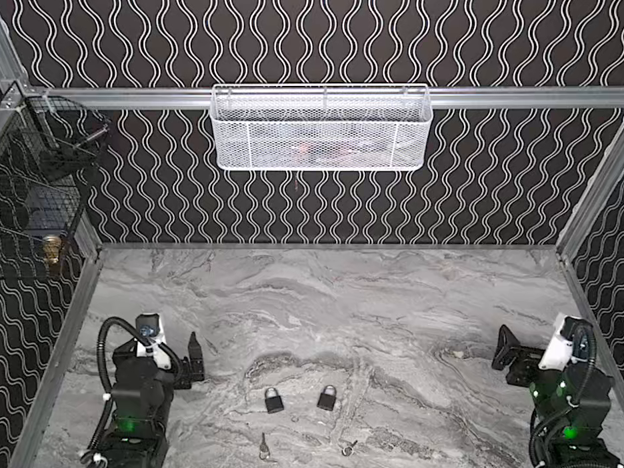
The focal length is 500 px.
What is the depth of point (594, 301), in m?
1.15
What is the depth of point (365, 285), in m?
1.15
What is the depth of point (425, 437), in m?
0.92
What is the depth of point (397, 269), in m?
1.18
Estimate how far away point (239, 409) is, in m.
0.95
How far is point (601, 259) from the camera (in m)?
1.12
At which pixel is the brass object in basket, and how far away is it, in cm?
(52, 243), 82.0 cm
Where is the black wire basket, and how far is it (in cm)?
(25, 204), 92.0 cm
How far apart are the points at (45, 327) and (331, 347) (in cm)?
61.6
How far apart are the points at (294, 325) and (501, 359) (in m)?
0.45
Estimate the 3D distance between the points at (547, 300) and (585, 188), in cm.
26.7
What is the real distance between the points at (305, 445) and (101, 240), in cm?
74.0
